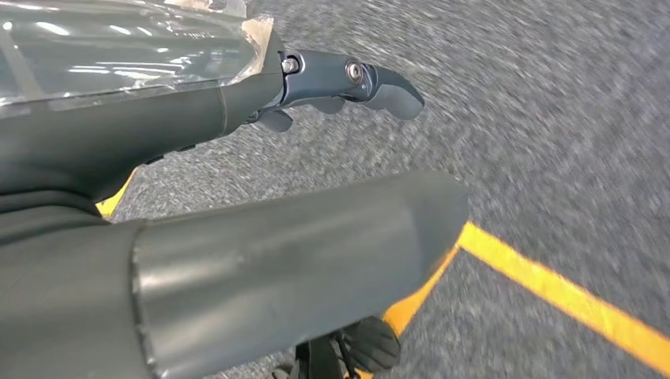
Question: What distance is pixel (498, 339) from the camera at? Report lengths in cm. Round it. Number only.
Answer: 48

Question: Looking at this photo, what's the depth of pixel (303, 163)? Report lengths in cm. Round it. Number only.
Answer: 61

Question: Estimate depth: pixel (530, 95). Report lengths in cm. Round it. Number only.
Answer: 50

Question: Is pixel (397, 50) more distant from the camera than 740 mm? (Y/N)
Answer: N

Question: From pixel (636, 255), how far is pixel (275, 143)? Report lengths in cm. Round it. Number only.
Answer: 56

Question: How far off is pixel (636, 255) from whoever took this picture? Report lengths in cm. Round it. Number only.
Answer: 44

